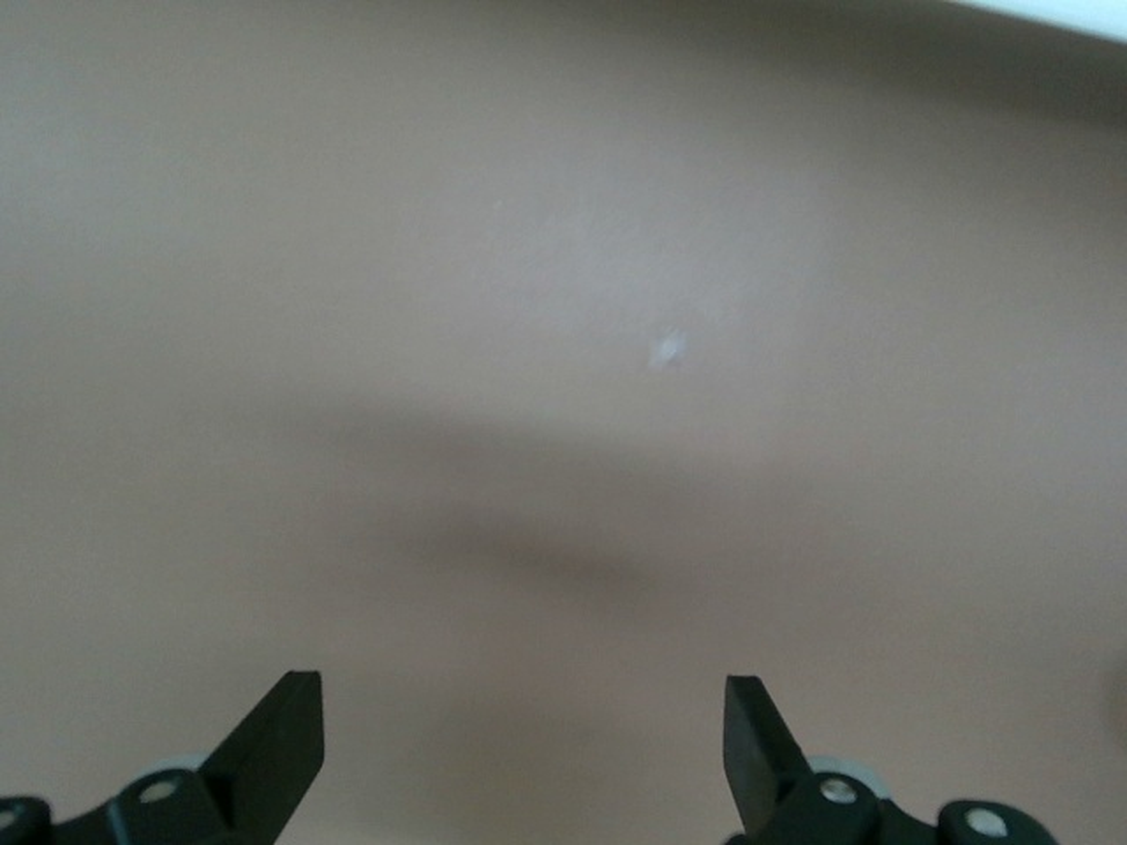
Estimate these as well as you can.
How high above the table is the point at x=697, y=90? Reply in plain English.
It's 0.000 metres up.
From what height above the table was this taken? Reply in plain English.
The camera is at 0.503 metres.
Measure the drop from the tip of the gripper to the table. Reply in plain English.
I'd estimate 0.350 metres.
